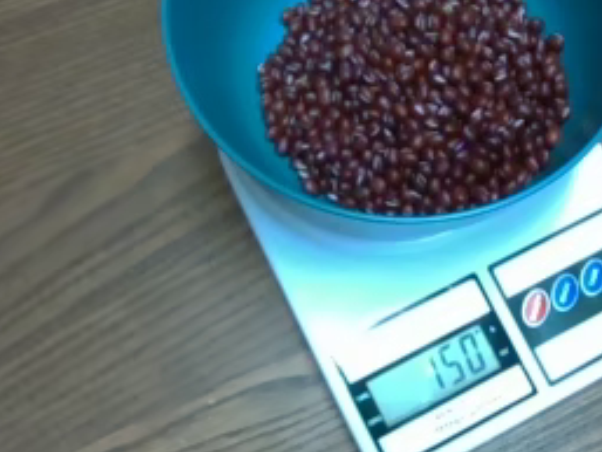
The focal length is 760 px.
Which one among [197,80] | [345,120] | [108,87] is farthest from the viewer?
[108,87]

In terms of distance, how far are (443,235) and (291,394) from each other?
3.71 inches

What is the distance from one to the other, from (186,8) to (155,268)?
0.123 m

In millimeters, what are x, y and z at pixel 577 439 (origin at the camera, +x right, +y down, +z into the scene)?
(117, 91, 307)

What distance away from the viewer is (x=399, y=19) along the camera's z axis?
1.052 feet

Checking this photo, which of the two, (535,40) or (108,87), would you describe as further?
(108,87)

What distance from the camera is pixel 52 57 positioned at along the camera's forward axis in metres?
0.398

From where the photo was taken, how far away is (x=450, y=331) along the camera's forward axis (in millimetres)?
310

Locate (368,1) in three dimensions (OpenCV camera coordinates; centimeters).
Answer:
(3.0, -9.7, 33.0)

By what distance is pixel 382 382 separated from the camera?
30.8 centimetres

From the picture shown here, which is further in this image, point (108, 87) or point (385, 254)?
point (108, 87)

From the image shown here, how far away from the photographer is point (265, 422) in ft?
1.074

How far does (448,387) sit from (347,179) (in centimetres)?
9.4

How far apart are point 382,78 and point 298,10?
5.6 cm

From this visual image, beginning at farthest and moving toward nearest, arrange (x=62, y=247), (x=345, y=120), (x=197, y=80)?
1. (x=62, y=247)
2. (x=345, y=120)
3. (x=197, y=80)

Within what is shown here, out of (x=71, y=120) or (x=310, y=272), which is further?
(x=71, y=120)

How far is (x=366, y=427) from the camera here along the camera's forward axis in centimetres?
30.5

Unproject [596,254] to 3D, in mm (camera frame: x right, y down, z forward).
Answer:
(127, 12, 311)

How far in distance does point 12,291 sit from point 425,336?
18.4 cm

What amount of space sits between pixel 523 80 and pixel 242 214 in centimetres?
14.1

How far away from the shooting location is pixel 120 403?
13.31 inches

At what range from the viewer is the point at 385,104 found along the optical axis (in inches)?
11.86

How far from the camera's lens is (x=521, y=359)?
0.305m
